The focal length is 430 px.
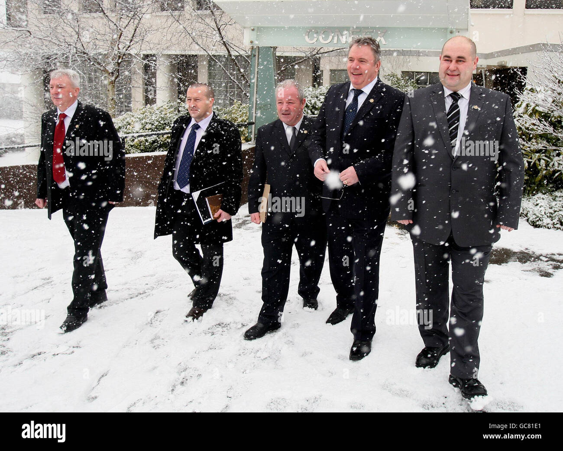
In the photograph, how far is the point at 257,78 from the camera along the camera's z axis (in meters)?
10.3

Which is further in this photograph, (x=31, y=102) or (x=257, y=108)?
(x=31, y=102)

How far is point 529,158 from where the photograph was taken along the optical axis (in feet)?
25.3

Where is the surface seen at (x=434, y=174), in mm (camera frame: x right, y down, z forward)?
(1018, -338, 2887)

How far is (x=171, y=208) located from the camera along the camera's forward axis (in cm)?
418

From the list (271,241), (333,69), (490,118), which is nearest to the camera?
(490,118)

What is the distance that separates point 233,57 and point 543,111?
8882 mm

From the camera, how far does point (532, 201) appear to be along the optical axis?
7.58 metres

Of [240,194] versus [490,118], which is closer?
[490,118]

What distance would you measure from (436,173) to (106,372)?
2.74 meters

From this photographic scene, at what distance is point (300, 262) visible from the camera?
4137 millimetres

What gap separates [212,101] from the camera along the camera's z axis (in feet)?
13.7

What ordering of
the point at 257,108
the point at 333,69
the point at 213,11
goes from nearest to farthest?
the point at 257,108
the point at 213,11
the point at 333,69

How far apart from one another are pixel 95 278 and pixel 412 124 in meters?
3.33

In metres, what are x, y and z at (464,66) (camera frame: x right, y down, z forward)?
(1.17, -1.02, 2.77)

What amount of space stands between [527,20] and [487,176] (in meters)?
14.3

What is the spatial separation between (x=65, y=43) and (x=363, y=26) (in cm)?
898

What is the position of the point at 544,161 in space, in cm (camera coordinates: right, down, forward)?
(454, -110, 750)

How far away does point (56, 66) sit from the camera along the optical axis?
13.9 m

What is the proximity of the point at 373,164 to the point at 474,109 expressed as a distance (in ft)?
2.46

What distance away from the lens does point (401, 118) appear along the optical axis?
9.98 ft

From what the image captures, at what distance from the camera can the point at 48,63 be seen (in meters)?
13.7

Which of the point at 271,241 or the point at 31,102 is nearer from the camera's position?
the point at 271,241
